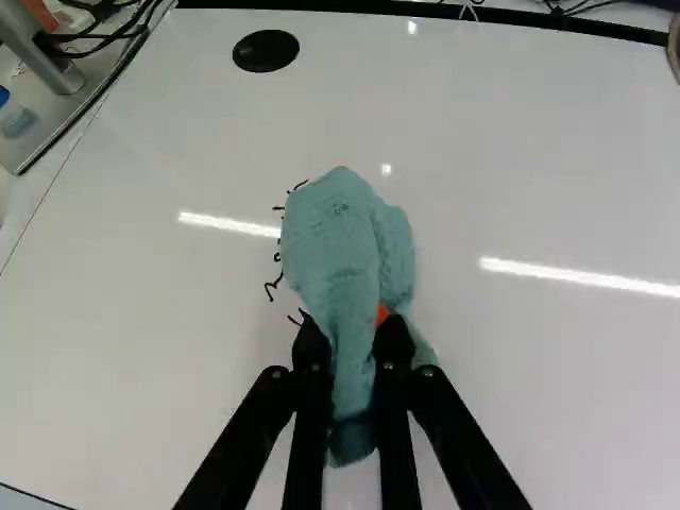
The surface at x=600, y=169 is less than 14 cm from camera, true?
No.
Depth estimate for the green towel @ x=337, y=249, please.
14.1 cm.
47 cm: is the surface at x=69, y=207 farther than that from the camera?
No.
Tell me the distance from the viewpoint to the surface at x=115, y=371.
18.6 cm.
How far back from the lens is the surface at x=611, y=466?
16.0 cm.
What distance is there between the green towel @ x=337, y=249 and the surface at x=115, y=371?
19.6 cm.
